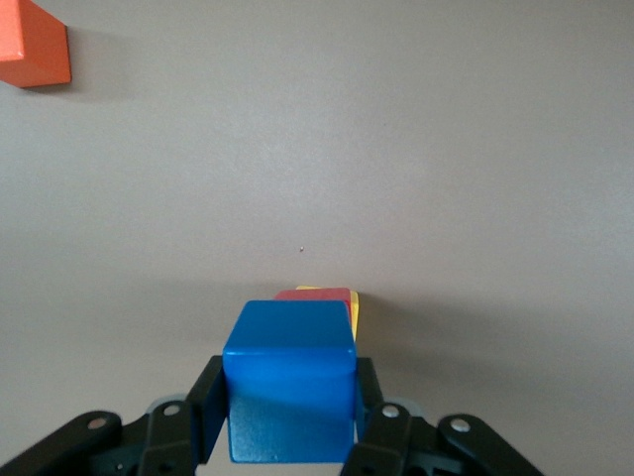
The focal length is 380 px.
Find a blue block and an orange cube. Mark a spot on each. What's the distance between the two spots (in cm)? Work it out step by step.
Blue block: at (290, 392), depth ≈ 13.9 cm
Orange cube: at (33, 45), depth ≈ 28.7 cm
Gap across the image ≈ 28.8 cm
Depth gap = 28.7 - 13.9 = 14.8 cm
Total distance = √(gap across the image² + depth gap²) = √(28.8² + 14.8²) = 32.4 cm
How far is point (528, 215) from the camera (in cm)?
30.4
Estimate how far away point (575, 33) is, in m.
0.295
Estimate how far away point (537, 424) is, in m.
0.310
